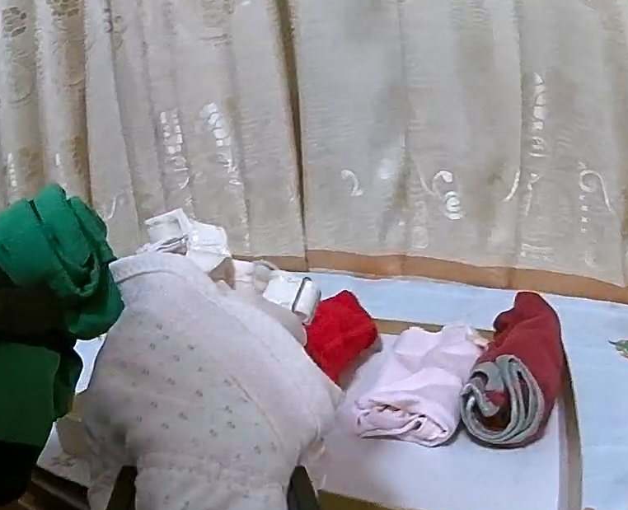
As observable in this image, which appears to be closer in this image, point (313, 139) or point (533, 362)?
point (533, 362)

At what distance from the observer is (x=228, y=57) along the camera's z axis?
2.524 feet

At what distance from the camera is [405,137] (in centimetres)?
70.0

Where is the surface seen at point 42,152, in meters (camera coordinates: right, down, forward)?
(-0.559, -0.240, 0.954)

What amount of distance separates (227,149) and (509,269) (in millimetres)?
472

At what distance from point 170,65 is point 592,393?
0.77 metres

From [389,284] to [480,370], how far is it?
44.9cm

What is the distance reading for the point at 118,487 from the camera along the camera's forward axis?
0.09m

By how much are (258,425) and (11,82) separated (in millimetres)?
1106

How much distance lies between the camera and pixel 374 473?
0.861 ft

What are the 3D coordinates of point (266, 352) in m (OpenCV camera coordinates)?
(-0.012, 0.025, 0.127)

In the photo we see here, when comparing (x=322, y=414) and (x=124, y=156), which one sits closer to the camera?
(x=322, y=414)

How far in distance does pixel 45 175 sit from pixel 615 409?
3.281 feet

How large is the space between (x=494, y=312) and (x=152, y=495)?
1.783 ft

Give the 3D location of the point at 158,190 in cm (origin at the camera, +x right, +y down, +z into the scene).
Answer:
(-27.5, -12.2, 88.5)

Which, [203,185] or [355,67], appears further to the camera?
[203,185]

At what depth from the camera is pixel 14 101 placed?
36.27 inches

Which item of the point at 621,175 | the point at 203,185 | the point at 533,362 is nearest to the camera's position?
the point at 533,362

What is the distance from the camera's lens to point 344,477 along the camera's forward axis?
25.9 cm

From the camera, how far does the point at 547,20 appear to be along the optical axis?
1.854 feet

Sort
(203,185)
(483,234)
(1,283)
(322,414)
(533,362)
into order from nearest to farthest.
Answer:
(322,414) < (1,283) < (533,362) < (483,234) < (203,185)

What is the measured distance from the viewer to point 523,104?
2.047ft

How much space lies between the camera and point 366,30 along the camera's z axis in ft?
2.24
